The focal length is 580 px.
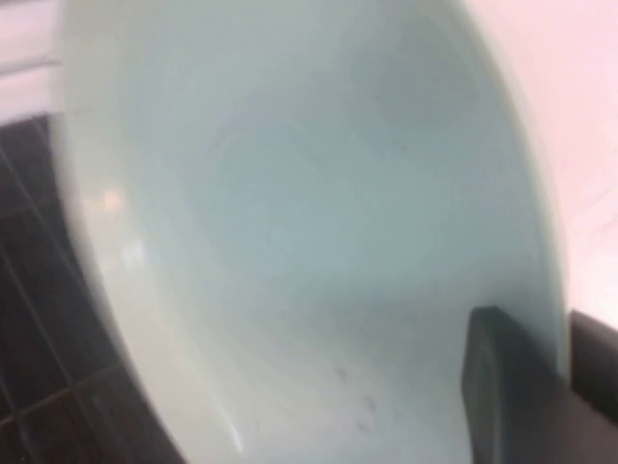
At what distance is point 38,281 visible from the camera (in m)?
0.379

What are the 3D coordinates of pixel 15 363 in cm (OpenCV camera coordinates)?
(-16.8, 7.4, 34.7)

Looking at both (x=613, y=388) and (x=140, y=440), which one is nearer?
(x=613, y=388)

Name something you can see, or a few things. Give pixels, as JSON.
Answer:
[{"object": "plate", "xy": [291, 213]}]

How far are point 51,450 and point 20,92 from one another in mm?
251

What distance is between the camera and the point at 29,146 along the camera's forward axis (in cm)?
42.4

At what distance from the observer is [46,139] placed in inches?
17.06

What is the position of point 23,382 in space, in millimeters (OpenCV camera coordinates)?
(-161, 84, 342)

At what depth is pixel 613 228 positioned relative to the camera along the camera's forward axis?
1.291ft

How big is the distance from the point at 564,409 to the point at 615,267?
1.241 feet

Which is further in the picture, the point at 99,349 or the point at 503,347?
the point at 99,349

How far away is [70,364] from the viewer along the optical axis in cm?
35.4

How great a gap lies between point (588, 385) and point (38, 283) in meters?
0.357

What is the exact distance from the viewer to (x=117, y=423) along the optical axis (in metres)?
0.340

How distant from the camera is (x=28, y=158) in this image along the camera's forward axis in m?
0.421

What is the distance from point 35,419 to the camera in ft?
1.087
